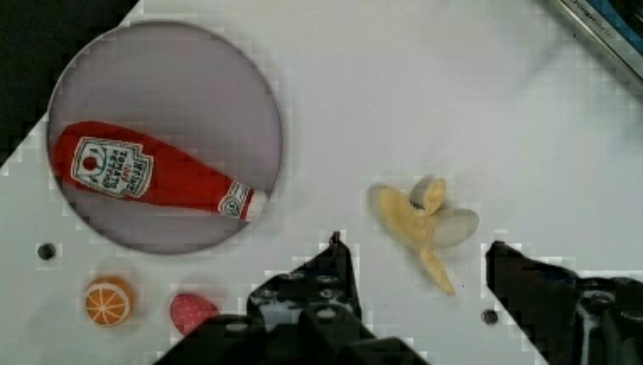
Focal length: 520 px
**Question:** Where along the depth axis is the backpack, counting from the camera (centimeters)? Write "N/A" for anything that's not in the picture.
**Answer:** N/A

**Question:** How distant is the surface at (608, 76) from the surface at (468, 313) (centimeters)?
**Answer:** Estimated: 30.8 centimetres.

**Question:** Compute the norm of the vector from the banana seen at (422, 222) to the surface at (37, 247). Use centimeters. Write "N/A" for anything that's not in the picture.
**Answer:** approx 42.9 centimetres

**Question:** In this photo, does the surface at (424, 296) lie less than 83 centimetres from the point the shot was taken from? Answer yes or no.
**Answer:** Yes

